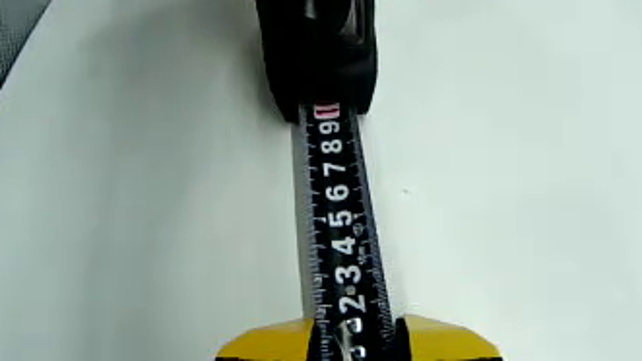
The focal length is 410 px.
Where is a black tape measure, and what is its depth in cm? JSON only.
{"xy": [346, 270], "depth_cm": 12.6}
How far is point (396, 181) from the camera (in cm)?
15.8
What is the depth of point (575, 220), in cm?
14.4
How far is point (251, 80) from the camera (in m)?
0.193
